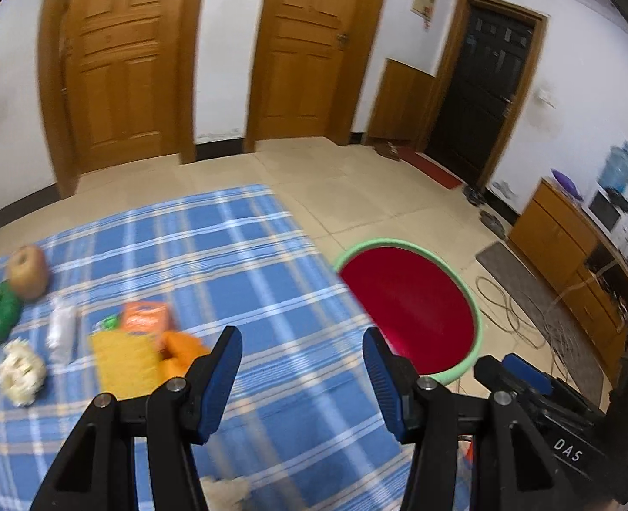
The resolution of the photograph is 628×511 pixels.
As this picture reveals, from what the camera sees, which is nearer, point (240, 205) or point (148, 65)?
point (240, 205)

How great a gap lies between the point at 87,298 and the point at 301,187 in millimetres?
1435

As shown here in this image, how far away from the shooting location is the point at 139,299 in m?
0.250

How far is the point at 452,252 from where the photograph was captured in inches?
55.28

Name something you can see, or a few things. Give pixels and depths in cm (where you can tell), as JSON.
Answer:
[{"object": "orange packet", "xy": [145, 317], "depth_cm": 19.3}, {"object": "yellow sheet", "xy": [128, 363], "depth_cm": 15.6}, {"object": "white crumpled ball", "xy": [21, 371]}, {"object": "orange wrapper", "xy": [178, 350], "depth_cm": 18.8}, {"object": "brown roll", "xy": [28, 272]}, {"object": "white crumpled bag", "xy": [61, 328]}]

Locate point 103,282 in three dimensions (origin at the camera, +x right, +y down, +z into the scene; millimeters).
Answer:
(-256, 31, 250)

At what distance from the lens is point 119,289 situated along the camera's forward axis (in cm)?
25.1

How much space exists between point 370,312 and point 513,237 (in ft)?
5.605

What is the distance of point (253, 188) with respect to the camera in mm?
446

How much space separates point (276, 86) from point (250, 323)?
201.8cm

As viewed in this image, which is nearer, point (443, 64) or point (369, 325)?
point (369, 325)

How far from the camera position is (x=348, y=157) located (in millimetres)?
2059

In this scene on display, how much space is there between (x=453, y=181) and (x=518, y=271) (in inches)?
46.19

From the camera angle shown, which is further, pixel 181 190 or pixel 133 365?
pixel 181 190

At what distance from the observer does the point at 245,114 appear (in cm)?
158.6

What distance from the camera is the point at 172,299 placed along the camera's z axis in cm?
26.1

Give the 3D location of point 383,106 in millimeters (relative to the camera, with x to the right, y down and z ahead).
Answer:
(642, -1363, 2131)

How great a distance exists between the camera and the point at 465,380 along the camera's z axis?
81.7cm
